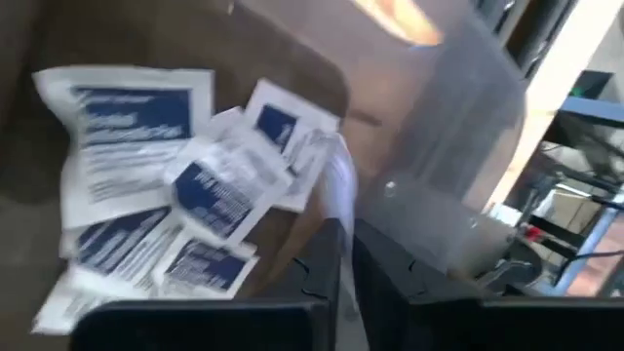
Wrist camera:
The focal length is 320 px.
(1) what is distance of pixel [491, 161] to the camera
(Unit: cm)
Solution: 24.0 cm
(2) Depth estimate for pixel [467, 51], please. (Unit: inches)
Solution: 7.1 in
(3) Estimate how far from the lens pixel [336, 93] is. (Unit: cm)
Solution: 15.0 cm
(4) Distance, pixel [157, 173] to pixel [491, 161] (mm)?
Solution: 229 mm
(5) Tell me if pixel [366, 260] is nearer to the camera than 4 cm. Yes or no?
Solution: No
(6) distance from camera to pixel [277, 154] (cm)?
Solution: 14.1 cm
